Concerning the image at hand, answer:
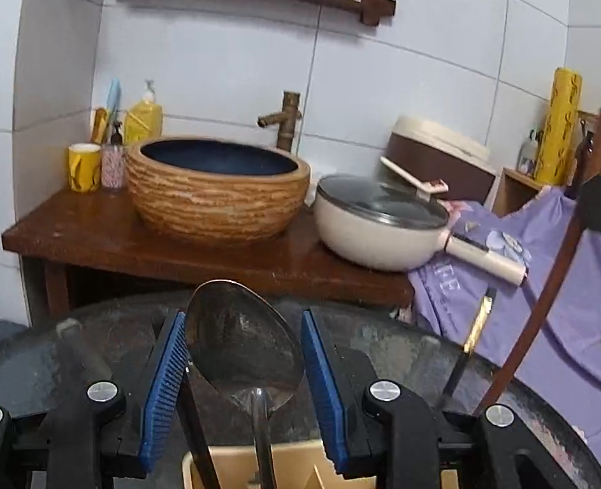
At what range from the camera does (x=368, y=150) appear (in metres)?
1.088

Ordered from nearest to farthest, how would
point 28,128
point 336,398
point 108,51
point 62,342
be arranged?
point 336,398 → point 62,342 → point 28,128 → point 108,51

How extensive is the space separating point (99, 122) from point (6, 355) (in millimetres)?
730

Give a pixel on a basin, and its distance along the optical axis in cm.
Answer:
(218, 187), 63.1 cm

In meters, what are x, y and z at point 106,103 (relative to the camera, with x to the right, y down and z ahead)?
(-0.524, -0.384, 0.927)

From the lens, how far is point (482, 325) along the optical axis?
0.210 metres

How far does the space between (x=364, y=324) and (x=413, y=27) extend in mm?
844

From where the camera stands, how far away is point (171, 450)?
316 millimetres

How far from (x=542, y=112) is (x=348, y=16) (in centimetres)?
75.0

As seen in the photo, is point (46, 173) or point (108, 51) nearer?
point (46, 173)

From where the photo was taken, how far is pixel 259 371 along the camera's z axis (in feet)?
0.409

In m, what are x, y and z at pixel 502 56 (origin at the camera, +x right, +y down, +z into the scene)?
(0.661, -0.567, 1.016)

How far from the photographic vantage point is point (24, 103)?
0.582 meters

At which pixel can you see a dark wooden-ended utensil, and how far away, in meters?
(212, 477), 0.156 meters

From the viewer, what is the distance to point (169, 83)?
937 millimetres

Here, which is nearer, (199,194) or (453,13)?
(199,194)

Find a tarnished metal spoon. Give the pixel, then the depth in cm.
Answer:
(247,350), 12.6 cm

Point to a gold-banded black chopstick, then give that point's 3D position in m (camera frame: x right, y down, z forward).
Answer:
[470,343], at (0.100, 0.058, 0.209)

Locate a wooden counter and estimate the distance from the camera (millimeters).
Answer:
(94, 235), 661 millimeters

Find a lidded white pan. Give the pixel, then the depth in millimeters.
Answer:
(381, 225), 683 millimeters

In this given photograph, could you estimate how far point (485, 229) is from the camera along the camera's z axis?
2.503ft

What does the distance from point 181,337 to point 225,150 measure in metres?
0.867

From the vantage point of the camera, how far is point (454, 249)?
0.720 m
